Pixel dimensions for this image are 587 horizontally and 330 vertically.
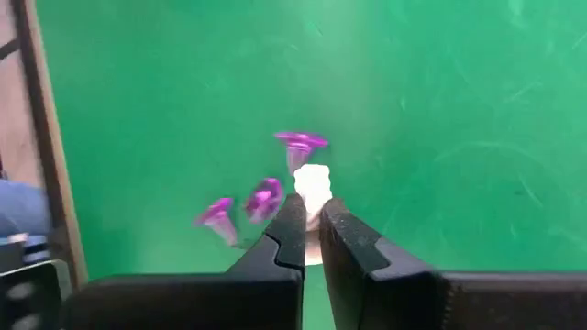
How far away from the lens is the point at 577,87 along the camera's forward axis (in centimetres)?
10.6

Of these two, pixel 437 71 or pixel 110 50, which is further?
pixel 110 50

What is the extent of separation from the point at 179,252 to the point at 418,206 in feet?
0.409

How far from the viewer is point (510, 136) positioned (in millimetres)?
112

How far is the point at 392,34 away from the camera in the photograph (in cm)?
12.7

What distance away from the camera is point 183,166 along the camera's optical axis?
6.39 inches

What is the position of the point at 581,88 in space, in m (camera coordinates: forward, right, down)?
(0.105, 0.103, -0.027)

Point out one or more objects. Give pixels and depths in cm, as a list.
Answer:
- white trinket [312,186]: 11.0 cm

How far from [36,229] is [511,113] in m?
0.270

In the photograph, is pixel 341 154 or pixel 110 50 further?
pixel 110 50

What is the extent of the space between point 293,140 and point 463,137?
0.234ft

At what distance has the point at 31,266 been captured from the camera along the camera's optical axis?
0.170m

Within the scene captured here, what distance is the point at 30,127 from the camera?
0.680 feet

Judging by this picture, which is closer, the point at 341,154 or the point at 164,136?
the point at 341,154

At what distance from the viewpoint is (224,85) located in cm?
15.4

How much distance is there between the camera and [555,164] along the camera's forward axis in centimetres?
10.8

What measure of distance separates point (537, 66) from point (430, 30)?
0.041 m

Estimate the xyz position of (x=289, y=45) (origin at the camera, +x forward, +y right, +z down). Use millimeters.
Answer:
(142, -1, -57)
